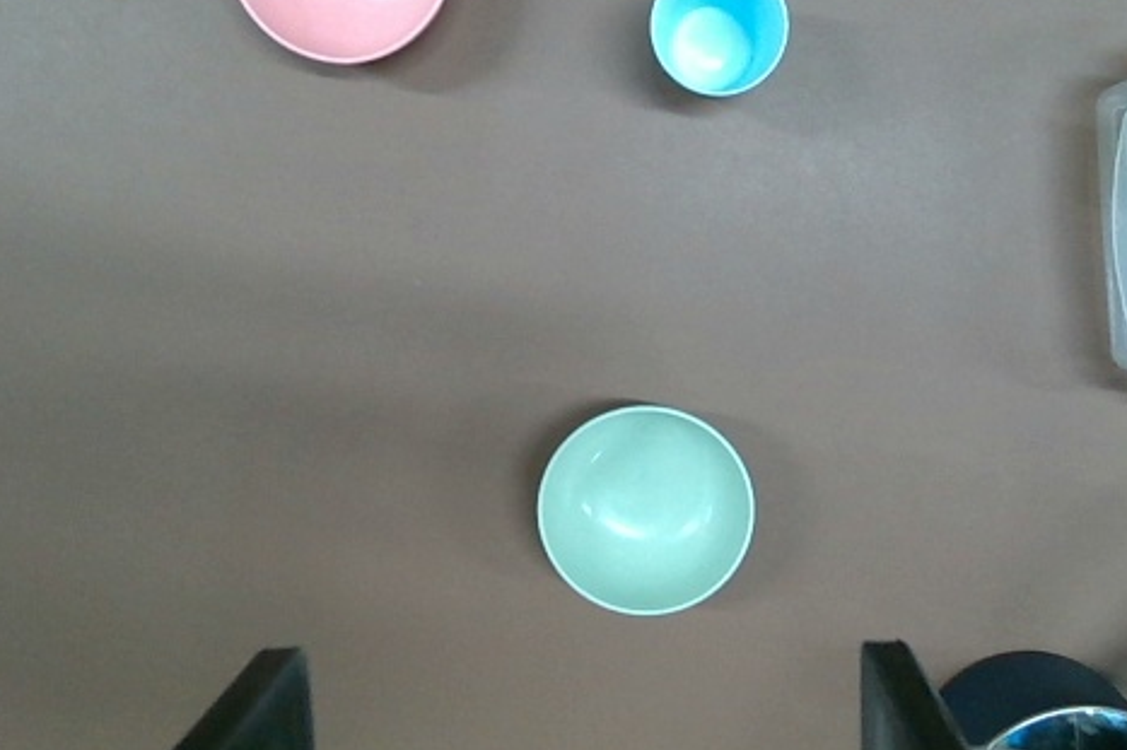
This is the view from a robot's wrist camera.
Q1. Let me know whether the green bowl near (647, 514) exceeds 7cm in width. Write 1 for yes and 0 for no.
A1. 1

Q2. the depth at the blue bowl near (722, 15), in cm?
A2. 58.6cm from the camera.

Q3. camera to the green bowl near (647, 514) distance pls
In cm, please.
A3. Looks like 62.8cm.

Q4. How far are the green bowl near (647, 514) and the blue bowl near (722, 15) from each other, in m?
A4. That's roughly 0.329m.

